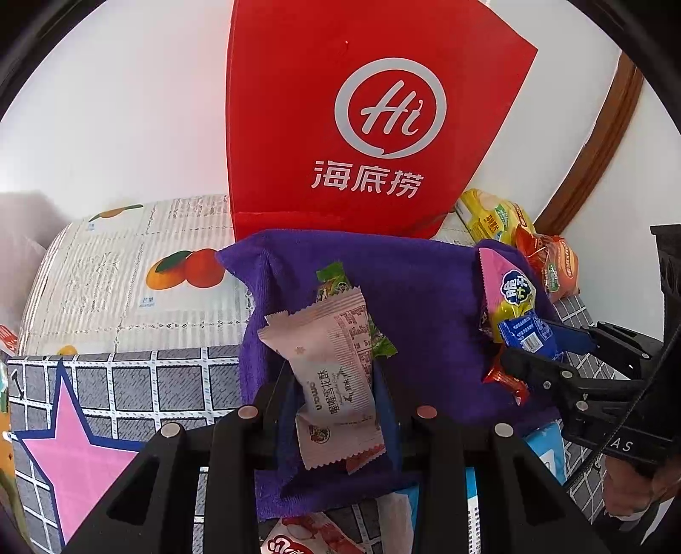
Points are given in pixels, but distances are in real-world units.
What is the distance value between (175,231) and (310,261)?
6.27 inches

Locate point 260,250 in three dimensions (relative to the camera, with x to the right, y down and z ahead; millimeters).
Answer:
(-60, -36, 200)

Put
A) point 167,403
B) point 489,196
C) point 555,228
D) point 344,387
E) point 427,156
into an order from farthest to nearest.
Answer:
point 555,228
point 489,196
point 427,156
point 167,403
point 344,387

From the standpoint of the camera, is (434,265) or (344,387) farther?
(434,265)

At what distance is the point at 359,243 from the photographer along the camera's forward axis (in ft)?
0.782

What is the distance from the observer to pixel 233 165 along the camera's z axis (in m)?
0.164

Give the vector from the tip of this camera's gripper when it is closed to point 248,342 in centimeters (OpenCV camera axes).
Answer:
(-5.8, -0.4, 3.4)

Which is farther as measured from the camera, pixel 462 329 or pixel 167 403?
pixel 462 329

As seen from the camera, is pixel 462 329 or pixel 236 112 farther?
pixel 462 329

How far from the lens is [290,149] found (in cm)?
16.4

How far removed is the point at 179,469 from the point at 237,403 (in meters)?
0.120

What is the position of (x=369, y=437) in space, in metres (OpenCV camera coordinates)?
(0.015, 0.066, 0.109)

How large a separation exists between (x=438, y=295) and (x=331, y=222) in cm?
13.1

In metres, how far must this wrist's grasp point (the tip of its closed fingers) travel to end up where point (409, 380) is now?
0.098

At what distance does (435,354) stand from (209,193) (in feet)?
1.031

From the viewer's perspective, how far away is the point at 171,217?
252mm

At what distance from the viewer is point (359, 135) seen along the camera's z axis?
0.162m

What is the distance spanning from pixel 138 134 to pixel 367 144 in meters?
0.251

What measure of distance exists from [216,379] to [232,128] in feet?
0.578

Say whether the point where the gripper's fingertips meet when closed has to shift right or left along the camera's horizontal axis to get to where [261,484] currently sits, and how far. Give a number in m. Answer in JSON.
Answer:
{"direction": "left", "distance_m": 0.039}

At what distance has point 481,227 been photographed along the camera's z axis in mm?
330

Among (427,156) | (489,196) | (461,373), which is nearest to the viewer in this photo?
(427,156)

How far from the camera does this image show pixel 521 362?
0.125 metres

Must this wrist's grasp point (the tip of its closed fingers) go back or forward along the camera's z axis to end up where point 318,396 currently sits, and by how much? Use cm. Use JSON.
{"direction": "back", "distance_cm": 2.7}

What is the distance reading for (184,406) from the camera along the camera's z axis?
5.98 inches

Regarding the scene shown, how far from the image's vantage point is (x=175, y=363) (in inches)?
6.57

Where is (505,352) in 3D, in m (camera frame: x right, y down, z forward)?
(0.105, 0.035, 0.135)
